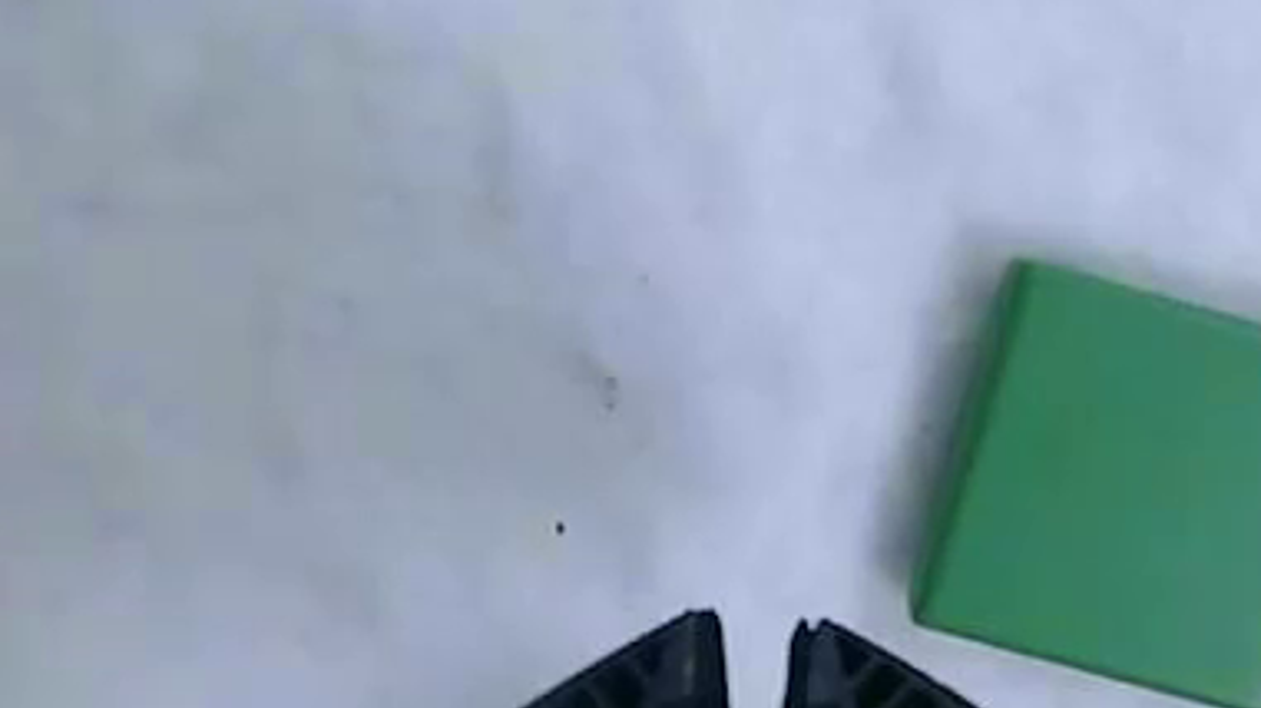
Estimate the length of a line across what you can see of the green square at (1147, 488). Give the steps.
Actual size ≈ 3.5 cm
Edge pixels: (1095, 672), (1199, 306)
Size in the image = √((1199 − 1095)² + (672 − 306)²) = 380 px
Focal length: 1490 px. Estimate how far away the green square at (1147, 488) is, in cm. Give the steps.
Distance from the camera = focal length × actual size ÷ size in the image = 1490 × 3.5 ÷ 380 = 13.7 cm
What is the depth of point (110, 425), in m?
0.146
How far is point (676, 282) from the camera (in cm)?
14.2
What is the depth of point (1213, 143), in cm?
13.9
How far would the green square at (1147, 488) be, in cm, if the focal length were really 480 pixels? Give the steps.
Distance from the camera = focal length × actual size ÷ size in the image = 480 × 3.5 ÷ 380 = 4.4 cm
